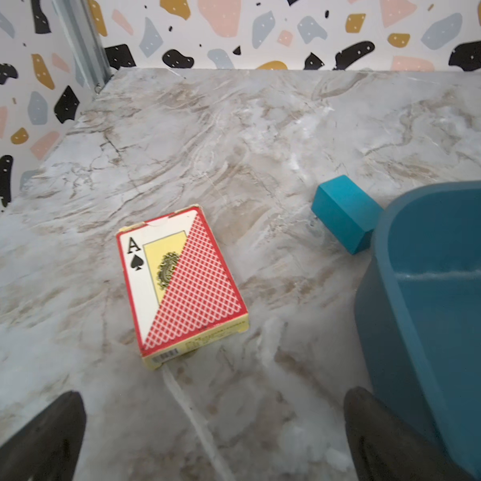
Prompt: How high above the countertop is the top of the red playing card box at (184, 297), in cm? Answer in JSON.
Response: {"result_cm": 2.1}

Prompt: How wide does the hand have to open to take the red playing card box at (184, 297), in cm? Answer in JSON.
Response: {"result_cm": 6.4}

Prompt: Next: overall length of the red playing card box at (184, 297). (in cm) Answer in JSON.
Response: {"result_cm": 9.3}

